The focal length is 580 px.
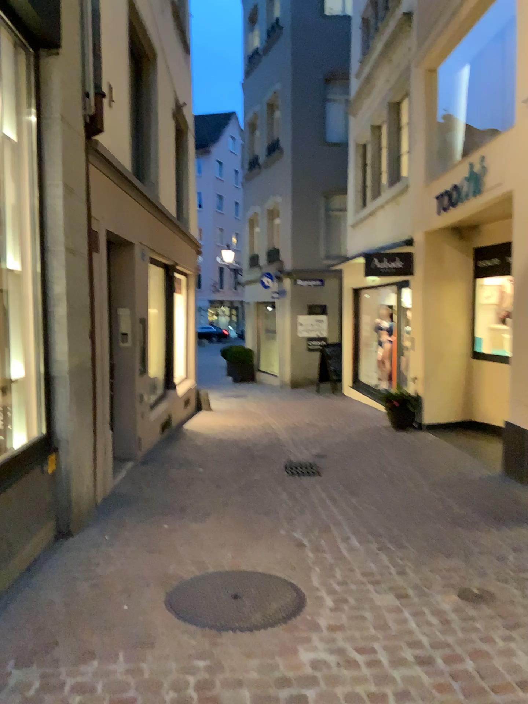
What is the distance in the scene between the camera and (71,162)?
385 centimetres

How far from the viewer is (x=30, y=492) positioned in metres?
3.42

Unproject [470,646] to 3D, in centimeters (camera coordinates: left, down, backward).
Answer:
(-90, 132, -255)

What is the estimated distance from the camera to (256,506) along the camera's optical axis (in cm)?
482

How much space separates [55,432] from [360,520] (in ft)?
7.58

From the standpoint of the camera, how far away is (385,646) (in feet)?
8.44

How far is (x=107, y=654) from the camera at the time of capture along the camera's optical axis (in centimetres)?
250

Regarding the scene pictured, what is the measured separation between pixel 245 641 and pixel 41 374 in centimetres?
220

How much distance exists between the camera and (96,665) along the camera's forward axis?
2.41 metres

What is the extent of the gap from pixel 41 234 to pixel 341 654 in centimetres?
306

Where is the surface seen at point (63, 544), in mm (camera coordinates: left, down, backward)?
(1313, 1317, -3842)

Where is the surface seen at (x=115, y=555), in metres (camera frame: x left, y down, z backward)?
(0.93, 1.34, -3.70)

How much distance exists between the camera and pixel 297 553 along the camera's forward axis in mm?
3783

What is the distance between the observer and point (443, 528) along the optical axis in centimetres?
425

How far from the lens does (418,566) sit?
3.54 metres

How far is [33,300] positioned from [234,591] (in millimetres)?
2228

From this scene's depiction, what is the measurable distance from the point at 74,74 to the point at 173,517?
10.6ft
